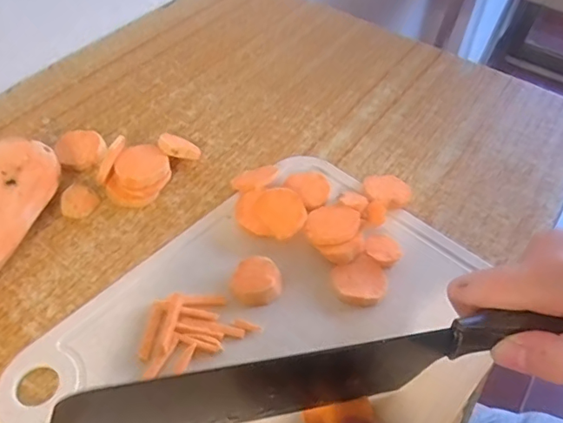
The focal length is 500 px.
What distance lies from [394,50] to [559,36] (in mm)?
1042

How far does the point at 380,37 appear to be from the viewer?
17.32 inches

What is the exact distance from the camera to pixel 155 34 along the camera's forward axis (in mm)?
422

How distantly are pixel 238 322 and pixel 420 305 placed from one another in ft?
0.331

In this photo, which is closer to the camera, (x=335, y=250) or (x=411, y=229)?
(x=335, y=250)

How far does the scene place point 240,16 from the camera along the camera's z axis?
447 millimetres

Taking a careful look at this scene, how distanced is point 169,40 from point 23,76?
0.117 meters

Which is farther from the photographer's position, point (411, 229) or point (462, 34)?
point (462, 34)

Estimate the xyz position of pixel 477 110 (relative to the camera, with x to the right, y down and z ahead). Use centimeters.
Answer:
(15.1, -7.8, 38.8)

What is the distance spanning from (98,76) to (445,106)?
10.58 inches

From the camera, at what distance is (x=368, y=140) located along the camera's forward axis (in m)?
0.365

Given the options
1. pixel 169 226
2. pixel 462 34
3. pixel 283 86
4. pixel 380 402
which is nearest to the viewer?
pixel 380 402

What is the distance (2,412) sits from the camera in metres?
0.230

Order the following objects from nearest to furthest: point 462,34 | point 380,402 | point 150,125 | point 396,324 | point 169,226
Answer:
1. point 380,402
2. point 396,324
3. point 169,226
4. point 150,125
5. point 462,34

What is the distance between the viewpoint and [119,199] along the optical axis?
31.1 cm

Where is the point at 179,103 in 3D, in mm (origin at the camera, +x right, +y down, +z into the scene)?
(-76, -81, 375)

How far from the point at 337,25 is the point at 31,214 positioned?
304 millimetres

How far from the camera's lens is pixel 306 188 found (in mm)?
319

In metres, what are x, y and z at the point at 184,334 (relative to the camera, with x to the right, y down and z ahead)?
(-0.050, 0.063, 0.257)

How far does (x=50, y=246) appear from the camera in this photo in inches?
11.51

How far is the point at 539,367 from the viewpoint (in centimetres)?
19.3

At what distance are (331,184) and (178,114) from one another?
0.128 meters

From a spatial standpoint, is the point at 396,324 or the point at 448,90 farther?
the point at 448,90
